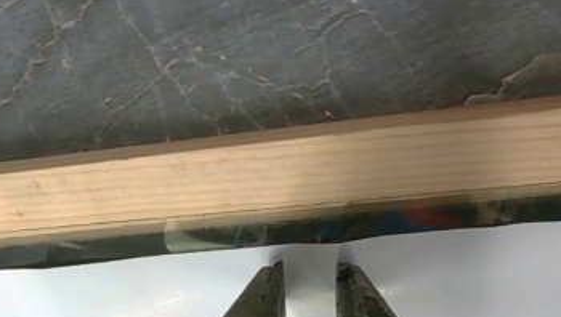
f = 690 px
What's the camera depth reading for the frame rail at (x=282, y=176) (centimetres)? Just the number. Write "missing" for anything that's not in the picture.
Answer: 14.1
Checking: how far is the point at (x=18, y=303) from my camera right now (centimetres)? Just the number.
Answer: 17.7
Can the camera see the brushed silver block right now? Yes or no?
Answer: No.
